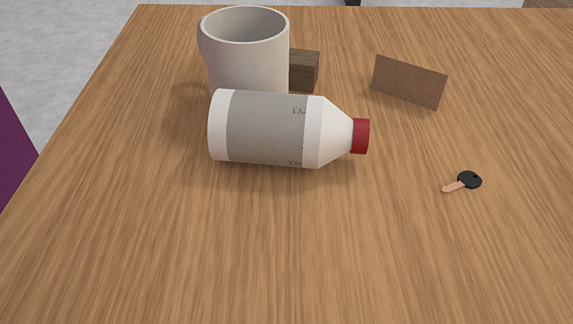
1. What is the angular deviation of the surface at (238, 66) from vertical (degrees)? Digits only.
0
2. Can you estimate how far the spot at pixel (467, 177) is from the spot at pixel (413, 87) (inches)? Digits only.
4.6
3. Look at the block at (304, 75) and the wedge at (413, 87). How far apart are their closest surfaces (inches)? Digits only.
2.4
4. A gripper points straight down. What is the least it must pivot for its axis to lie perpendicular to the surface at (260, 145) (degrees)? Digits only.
77
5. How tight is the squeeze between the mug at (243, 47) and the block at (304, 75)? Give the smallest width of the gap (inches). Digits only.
0.2
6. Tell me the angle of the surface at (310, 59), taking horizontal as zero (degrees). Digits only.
0
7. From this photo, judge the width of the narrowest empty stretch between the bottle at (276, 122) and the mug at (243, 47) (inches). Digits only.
0.2
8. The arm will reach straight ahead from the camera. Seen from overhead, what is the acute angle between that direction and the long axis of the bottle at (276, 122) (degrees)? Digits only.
84
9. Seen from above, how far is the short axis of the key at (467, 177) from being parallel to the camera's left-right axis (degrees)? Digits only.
63
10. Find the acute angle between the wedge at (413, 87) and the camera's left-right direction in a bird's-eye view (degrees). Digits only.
34
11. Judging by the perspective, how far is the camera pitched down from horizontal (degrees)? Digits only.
44
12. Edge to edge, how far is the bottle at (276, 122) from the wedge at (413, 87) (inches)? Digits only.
3.9
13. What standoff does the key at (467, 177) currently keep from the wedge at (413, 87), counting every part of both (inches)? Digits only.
3.5
